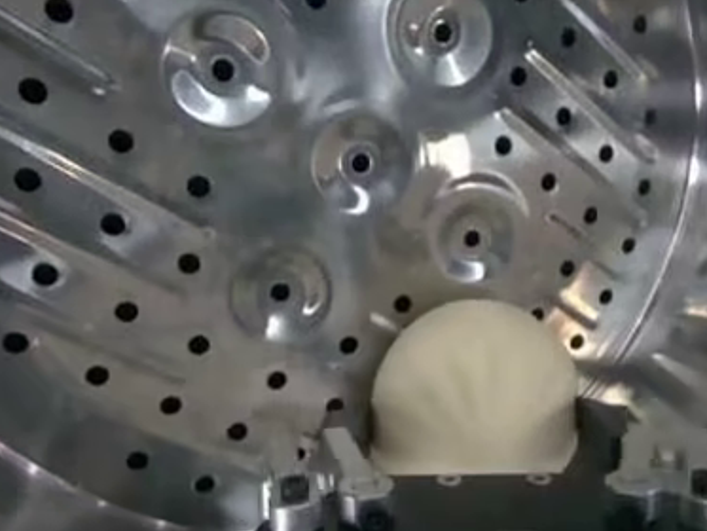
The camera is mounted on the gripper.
Prompt: Give the depth of the surface at <126, 80> relative to the camera. Use cm.
Response: 18.6

Prompt: The baozi at <474, 387>: less than 10 centimetres from camera? Reply YES or NO.
Response: NO.

Prompt: what is distance of the perforated tray at <220, 198> to the camera
Use cm.
Response: 19.9

Prompt: Looking at this photo, what's the depth of the surface at <688, 406> (cm)?
Response: 23.2

Prompt: Give the 3D distance separating the baozi at <474, 387> and the surface at <328, 179>. Use cm.
Response: 9.0

